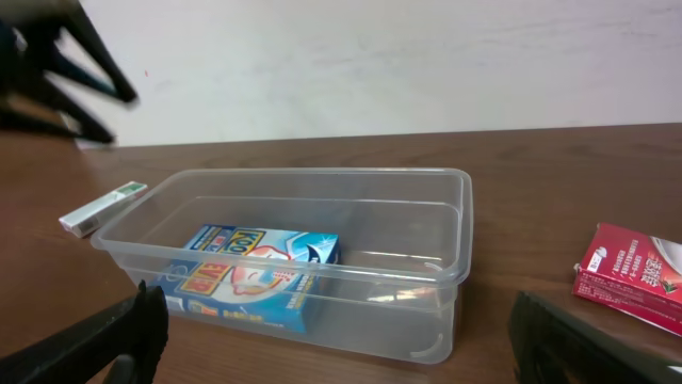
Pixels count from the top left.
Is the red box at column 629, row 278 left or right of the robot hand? right
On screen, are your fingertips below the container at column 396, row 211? yes
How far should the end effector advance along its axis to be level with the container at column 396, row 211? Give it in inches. 8.8 inches
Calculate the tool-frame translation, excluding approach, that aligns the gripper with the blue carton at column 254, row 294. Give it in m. left by 0.069 metres / down by 0.122 metres
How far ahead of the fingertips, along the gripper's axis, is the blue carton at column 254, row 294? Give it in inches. 5.8 inches
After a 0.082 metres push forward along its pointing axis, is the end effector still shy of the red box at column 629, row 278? yes
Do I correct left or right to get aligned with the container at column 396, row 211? right
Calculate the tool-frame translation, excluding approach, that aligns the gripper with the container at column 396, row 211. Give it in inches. right by 2.2 inches / down by 3.4 inches
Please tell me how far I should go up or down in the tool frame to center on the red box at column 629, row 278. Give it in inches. down by 3.5 inches
